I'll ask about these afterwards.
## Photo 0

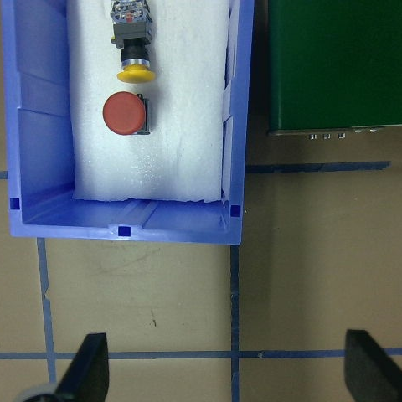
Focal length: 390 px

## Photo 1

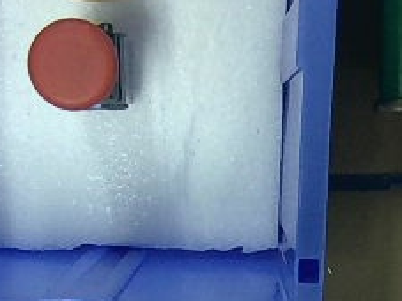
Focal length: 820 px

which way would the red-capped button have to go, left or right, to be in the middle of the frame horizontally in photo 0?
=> Right.
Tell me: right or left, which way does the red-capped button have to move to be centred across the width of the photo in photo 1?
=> Right.
